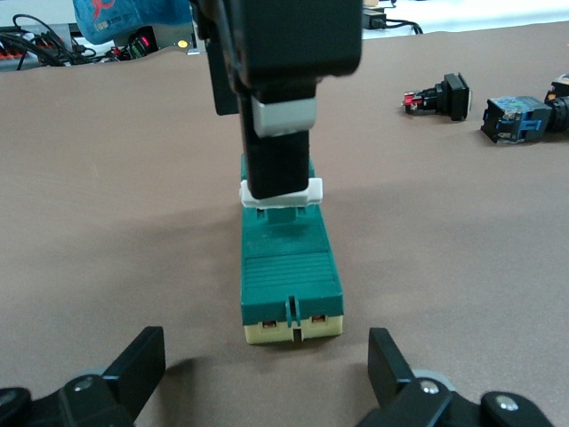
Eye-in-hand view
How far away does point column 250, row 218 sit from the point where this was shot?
about 18 cm

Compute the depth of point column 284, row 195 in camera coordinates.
about 15 cm

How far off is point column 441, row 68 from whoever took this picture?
about 50 cm

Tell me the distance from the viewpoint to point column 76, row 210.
about 25 cm

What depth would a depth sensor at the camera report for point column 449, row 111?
about 35 cm

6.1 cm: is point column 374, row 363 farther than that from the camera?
yes

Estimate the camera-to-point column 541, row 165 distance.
about 27 cm

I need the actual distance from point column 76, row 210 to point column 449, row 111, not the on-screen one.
about 35 cm

